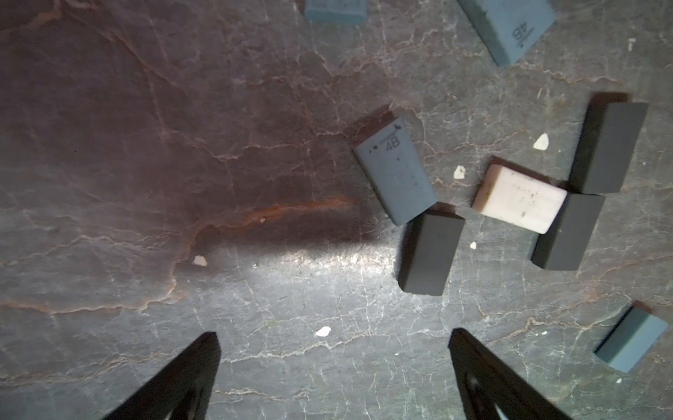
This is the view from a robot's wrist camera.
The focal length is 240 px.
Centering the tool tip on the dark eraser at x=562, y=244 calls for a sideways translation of 13.3 cm to the right.
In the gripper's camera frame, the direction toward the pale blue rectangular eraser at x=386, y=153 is up.
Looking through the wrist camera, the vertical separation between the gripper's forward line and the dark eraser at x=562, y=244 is 0.9 cm up.
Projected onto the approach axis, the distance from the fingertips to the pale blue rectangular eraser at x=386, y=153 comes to 4.6 cm.
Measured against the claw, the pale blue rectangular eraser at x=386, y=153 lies right.
